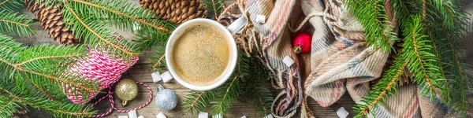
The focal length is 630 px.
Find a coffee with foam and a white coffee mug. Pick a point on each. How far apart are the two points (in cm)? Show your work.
Coffee with foam: pixel (201, 54), depth ≈ 80.5 cm
White coffee mug: pixel (232, 50), depth ≈ 79.8 cm
Difference across the image ≈ 4.0 cm
Depth difference = 80.5 − 79.8 = 0.7 cm
Distance = √(difference across the image² + depth difference²) = √(4.0² + 0.7²) = 4.1 cm
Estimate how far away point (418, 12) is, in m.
0.742
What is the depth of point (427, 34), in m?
0.750
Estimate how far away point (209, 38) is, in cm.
80.3
